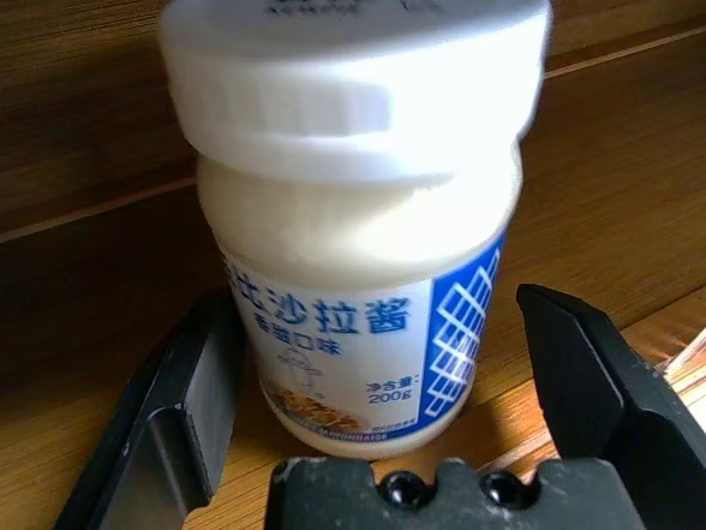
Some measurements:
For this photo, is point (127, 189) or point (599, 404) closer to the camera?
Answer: Looks like point (599, 404).
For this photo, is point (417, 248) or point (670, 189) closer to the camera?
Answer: Looks like point (417, 248).
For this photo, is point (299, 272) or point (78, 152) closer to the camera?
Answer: Looks like point (299, 272).
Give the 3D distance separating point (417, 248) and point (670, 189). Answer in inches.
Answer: Approximately 6.4 inches.
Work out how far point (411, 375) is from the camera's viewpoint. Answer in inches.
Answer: Roughly 3.4 inches from the viewpoint.
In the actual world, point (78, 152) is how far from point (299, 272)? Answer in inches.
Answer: It comes to 5.4 inches.
